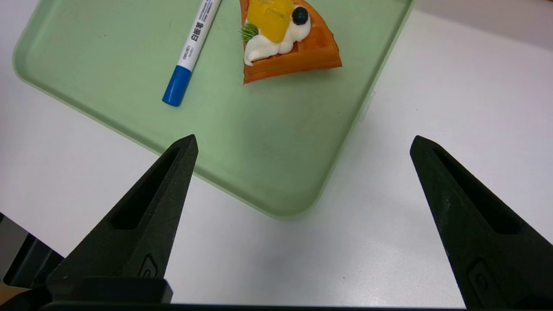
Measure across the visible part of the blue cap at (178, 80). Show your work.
True size ≈ 3.9 cm
Opposite edges: (169, 104), (184, 67)
Size in the image = sqrt((184 - 169)^2 + (104 - 67)^2) = 40 px
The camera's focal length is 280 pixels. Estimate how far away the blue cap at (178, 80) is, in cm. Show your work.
Distance = focal length * true size / size in the image = 280 * 3.9 / 40 = 27.3 cm
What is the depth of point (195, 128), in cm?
27.6
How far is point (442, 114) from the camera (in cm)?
23.8
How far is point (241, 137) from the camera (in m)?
0.27
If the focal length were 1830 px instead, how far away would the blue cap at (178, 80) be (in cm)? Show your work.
Distance = focal length * true size / size in the image = 1830 * 3.9 / 40 = 178.4 cm
